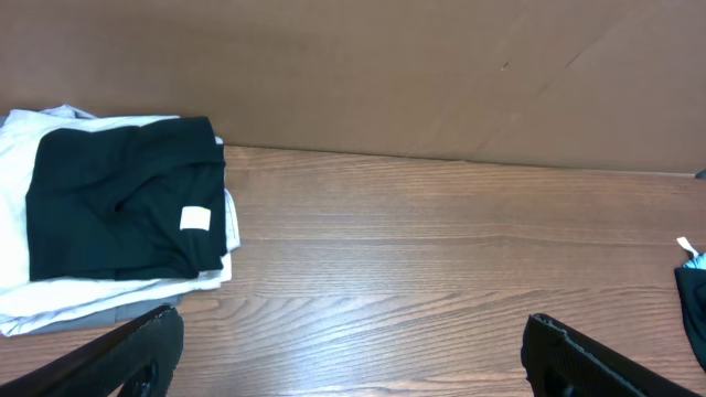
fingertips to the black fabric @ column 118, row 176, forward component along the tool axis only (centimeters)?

31.6 cm.

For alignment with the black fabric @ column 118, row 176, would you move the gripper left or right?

Left.

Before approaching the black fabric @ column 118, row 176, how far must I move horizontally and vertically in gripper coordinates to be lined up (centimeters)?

27.8 cm to the left, then 8.8 cm down.

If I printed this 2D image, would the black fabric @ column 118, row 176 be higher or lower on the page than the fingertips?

Higher.

